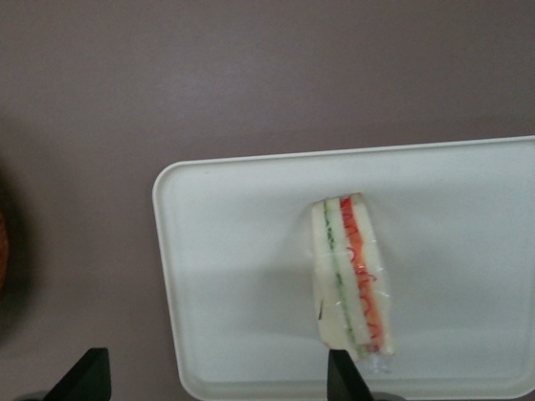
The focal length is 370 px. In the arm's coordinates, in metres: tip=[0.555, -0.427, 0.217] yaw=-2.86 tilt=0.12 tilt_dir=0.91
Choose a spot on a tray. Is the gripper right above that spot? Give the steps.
Tray: pixel (462, 210)
Where the gripper would land: (256, 237)
Error right in the image ≈ 0.193 m
Error up in the image ≈ 0.029 m
Image right, in the arm's axes = (cos(yaw), sin(yaw)) = (cos(-2.86), sin(-2.86)) = (-0.961, -0.278)
Image up, in the arm's axes = (-sin(yaw), cos(yaw)) = (0.278, -0.961)
Move = error right × image right + error up × image up = 0.193 × (-0.961, -0.278) + 0.029 × (0.278, -0.961) = (-0.177, -0.082) m
New position = tip + move = (0.555, -0.427) + (-0.177, -0.082) = (0.378, -0.509) m
Length of the move = √((-0.177)² + (-0.082)²) = 0.195 m
Lined up (within 0.02 m)? 0.195 ≥ 0.02, so no
